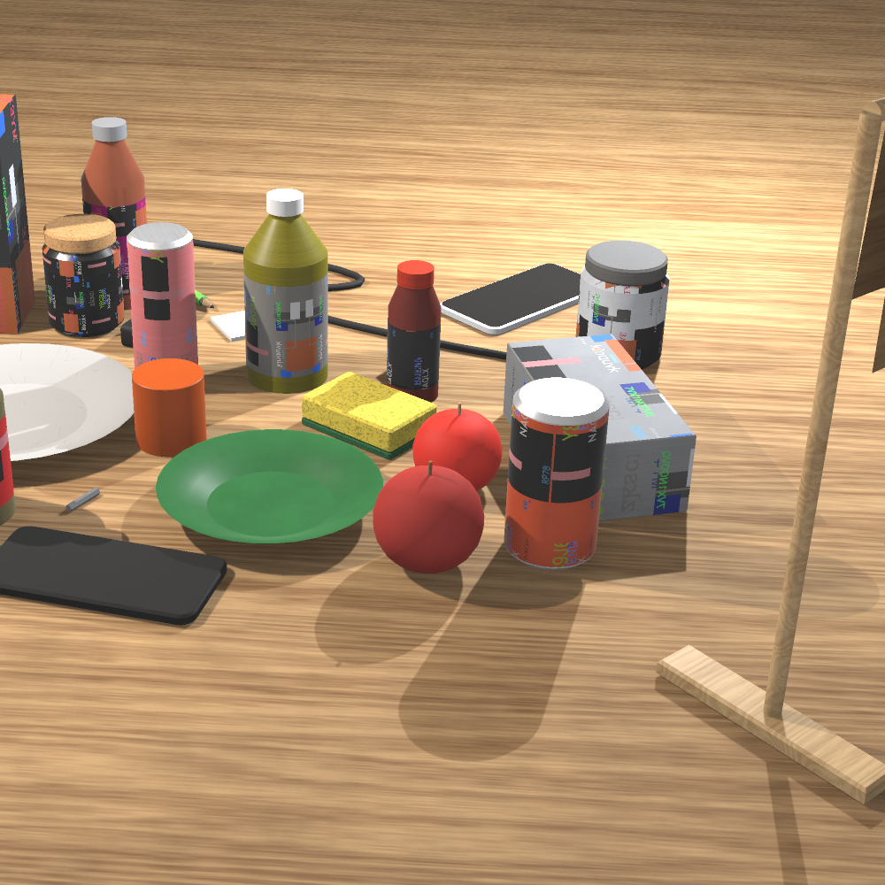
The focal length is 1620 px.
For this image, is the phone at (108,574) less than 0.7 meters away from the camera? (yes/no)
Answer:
no
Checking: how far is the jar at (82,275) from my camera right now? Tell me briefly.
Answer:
1.41 meters from the camera.
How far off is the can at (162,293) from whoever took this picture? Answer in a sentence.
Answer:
It's about 1.31 meters away.
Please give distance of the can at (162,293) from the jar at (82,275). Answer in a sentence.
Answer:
They're about 0.14 meters apart.
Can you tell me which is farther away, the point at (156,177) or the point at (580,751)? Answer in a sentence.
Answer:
The point at (156,177) lies farther out.
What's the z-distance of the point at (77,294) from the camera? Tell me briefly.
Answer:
About 1.42 meters from the camera.
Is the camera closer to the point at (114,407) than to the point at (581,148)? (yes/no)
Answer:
yes
